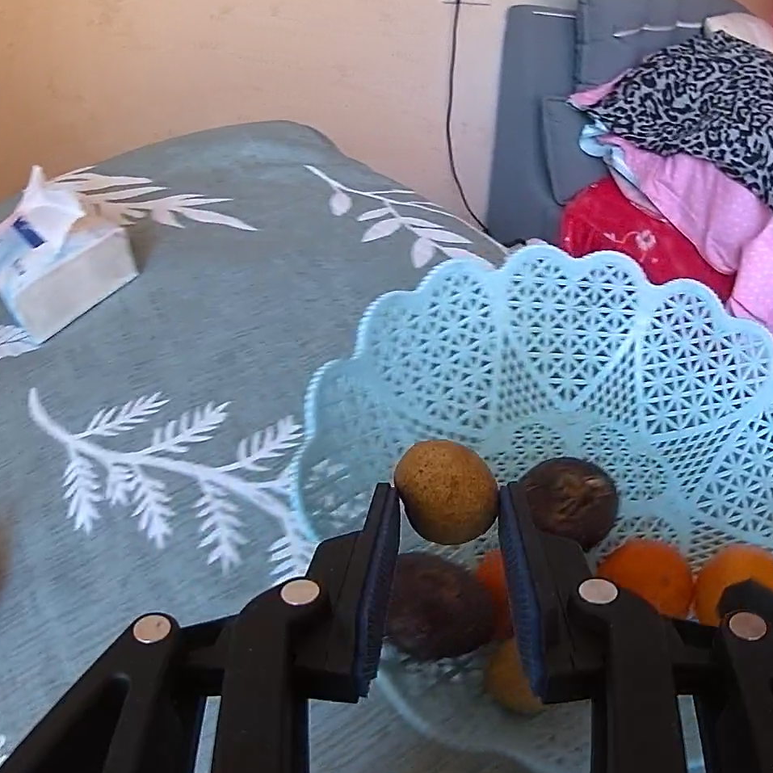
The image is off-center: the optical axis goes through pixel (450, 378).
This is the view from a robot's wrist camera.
### Assuming the axes x right, y up, z backward, what is the location of the tissue pack in cm relative to the camera?
(-24.3, 6.9, -22.9)

